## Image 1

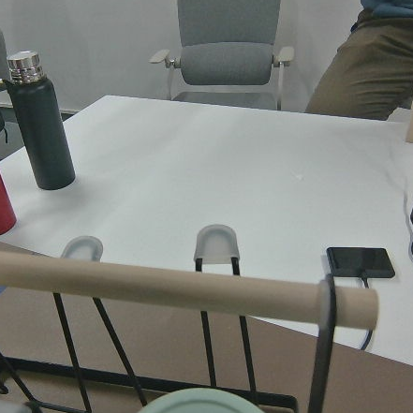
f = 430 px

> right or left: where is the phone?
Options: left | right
right
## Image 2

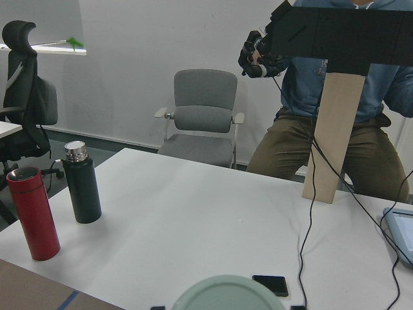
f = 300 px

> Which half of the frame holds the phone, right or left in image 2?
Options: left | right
right
